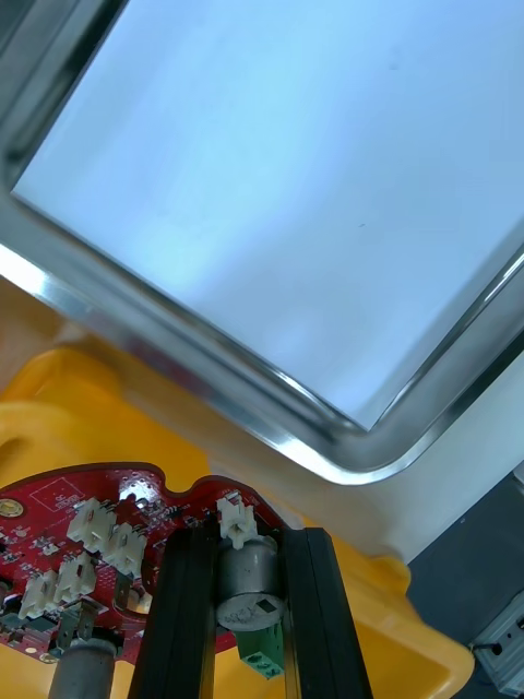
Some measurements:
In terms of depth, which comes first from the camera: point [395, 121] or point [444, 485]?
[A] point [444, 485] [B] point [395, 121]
[B] point [395, 121]
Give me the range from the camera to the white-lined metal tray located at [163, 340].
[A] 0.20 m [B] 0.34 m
[A] 0.20 m
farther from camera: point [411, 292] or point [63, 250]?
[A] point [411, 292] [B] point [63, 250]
[A] point [411, 292]
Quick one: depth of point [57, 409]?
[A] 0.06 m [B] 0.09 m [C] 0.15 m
[C] 0.15 m
